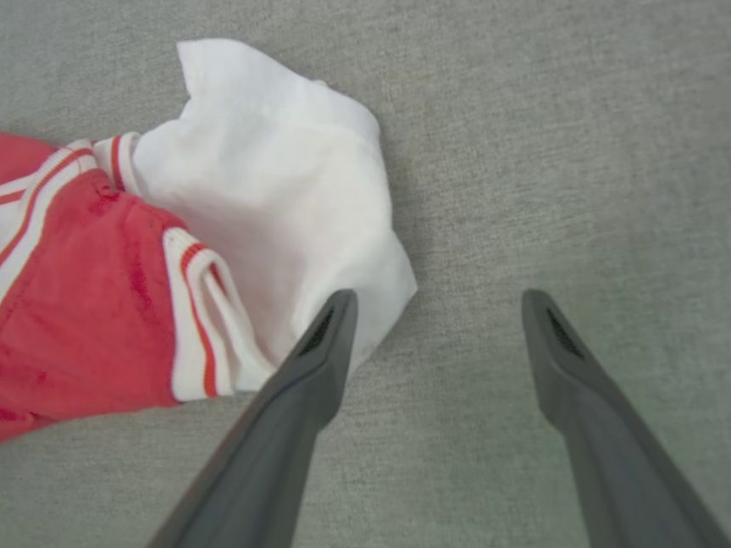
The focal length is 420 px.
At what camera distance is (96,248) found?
13.5cm

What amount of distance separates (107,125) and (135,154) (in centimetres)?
5.2

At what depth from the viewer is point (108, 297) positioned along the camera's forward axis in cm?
13.3

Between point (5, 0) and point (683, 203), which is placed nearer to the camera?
point (683, 203)

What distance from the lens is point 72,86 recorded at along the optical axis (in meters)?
0.199

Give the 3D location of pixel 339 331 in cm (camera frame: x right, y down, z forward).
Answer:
(-0.5, 1.2, 9.3)

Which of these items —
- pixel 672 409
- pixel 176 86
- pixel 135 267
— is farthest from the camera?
pixel 176 86

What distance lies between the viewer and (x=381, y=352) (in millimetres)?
138

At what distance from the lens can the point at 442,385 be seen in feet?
0.426

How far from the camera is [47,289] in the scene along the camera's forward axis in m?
0.143

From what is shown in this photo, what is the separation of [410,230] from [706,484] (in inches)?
4.48

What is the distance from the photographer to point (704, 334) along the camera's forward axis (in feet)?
0.331

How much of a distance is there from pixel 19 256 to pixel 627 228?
19.3cm

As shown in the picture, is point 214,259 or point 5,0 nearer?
point 214,259

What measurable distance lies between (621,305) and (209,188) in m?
0.130

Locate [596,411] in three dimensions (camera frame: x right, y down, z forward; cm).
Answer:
(4.2, 2.5, 6.9)

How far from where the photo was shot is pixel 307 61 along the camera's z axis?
15.4 cm

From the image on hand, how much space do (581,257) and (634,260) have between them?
0.015 meters

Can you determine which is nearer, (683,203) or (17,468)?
(683,203)

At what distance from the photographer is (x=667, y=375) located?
104mm

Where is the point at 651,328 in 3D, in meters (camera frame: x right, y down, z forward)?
(0.082, 0.015, 0.107)

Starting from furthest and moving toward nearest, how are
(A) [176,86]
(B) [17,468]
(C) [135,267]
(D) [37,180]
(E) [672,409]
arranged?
(B) [17,468] → (A) [176,86] → (D) [37,180] → (C) [135,267] → (E) [672,409]

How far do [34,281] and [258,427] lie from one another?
0.116 metres
